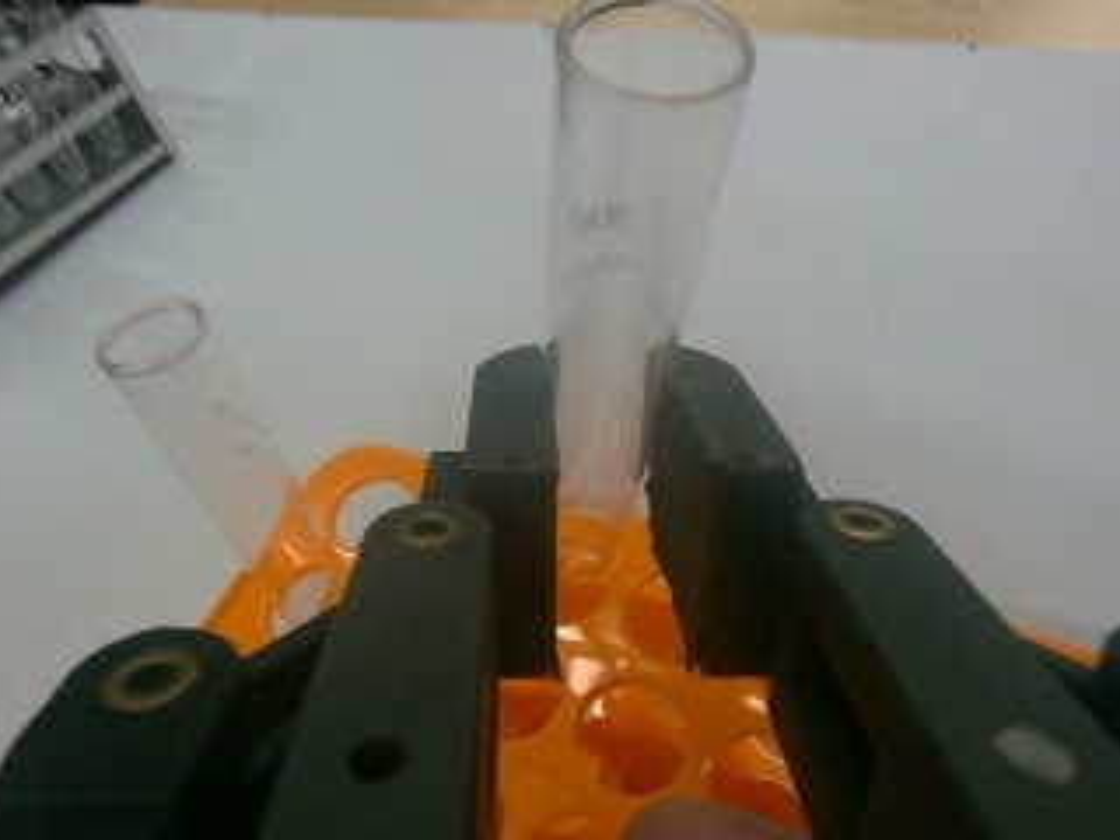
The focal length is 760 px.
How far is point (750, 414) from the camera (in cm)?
8.5
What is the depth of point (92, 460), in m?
0.26
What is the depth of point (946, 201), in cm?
25.9
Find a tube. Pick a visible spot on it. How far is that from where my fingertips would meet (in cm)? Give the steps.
Where the fingertips would meet: at (604, 464), depth: about 11.2 cm
Tube: at (162, 358), depth: about 9.9 cm
Ahead = object depth - fingertip depth = 9.9 - 11.2 = -1.3 cm
Right of the fingertips: about -5.9 cm
Down from the fingertips: about -1.5 cm
Total distance = sqrt(ahead^2 + right^2 + down^2) = sqrt((-1.3)^2 + (-5.9)^2 + (-1.5)^2) = 6.2 cm
